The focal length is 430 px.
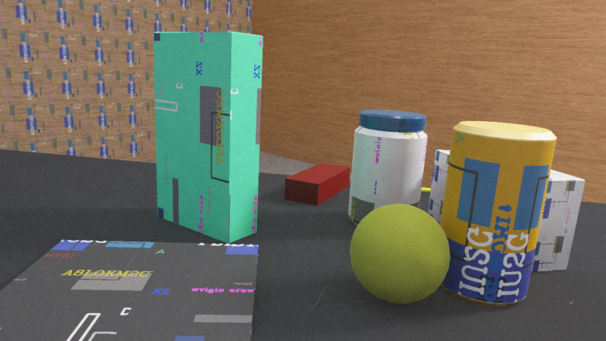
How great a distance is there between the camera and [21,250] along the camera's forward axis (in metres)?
0.345

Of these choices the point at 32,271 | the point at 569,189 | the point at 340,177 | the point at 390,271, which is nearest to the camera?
the point at 390,271

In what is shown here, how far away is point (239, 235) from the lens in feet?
1.276

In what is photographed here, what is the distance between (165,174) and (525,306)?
1.065 ft

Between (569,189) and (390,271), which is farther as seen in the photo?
(569,189)

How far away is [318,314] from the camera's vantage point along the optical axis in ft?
0.915

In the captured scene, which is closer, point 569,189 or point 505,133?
point 505,133

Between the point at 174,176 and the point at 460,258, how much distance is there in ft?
0.858

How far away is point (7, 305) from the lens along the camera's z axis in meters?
0.253

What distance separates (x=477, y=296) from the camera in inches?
11.73

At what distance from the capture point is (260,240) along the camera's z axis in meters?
0.392

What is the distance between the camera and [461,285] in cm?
30.3

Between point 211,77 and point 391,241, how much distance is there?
0.201 meters

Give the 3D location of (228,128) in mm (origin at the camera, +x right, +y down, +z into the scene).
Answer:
(-62, -35, 357)

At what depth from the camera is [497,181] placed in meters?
0.279

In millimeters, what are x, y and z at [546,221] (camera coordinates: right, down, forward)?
(196, 41, 348)

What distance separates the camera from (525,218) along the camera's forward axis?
283 mm

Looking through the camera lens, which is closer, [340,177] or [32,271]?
[32,271]

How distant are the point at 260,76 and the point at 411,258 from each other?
7.99 inches

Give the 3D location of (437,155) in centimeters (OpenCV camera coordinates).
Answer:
(13.9, -1.6, 44.5)

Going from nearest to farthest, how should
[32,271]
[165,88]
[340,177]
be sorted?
[32,271] < [165,88] < [340,177]

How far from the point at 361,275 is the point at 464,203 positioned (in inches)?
3.40

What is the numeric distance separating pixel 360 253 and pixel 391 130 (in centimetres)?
15.6
